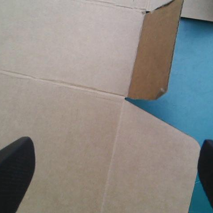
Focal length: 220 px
The flat board at (x=62, y=67) lies roughly 167 mm from the fingertips.
